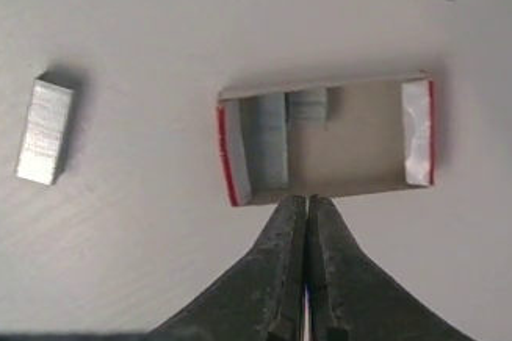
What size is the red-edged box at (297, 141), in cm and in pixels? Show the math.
Real span ≈ 6.8 cm
Edges: (219, 149), (433, 129)
Apparent span = √((433 - 219)² + (149 - 129)²) = 215 px
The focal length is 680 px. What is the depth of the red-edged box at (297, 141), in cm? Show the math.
Depth = focal length × real span / apparent span = 680 × 6.8 / 215 = 21.5 cm
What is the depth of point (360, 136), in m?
0.222
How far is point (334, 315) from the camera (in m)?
0.083
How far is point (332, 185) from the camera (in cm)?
22.7
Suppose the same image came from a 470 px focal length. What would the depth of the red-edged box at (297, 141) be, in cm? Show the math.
Depth = focal length × real span / apparent span = 470 × 6.8 / 215 = 14.9 cm
